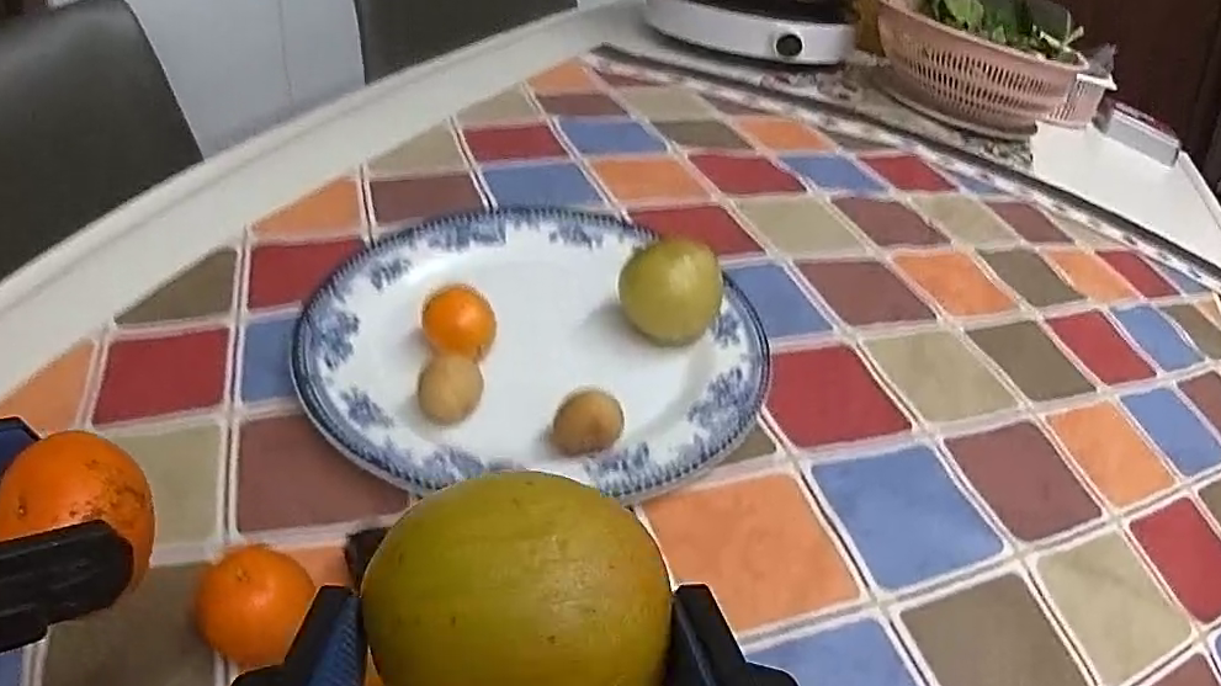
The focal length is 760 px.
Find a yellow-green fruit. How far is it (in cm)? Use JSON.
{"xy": [518, 615], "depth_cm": 9.9}
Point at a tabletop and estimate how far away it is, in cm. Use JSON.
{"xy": [971, 489], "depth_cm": 28.7}
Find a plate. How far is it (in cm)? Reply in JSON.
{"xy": [367, 304], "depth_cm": 36.6}
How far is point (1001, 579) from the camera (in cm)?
25.1
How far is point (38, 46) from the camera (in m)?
0.67
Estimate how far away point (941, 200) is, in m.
0.50
